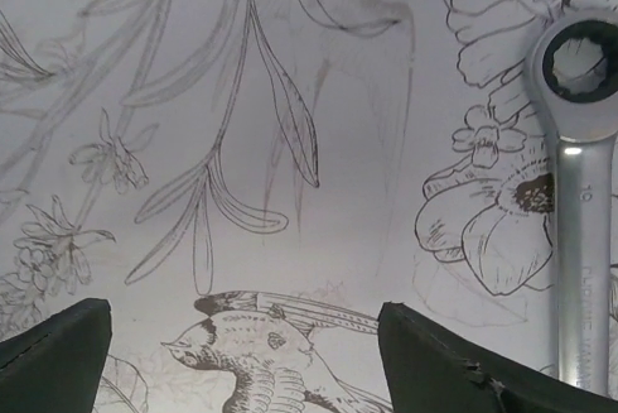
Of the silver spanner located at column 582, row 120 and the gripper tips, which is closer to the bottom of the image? The gripper tips
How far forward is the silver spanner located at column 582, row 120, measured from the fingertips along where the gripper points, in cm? Roughly 6.6 cm
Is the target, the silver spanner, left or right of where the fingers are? Right
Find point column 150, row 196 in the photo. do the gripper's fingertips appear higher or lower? Lower
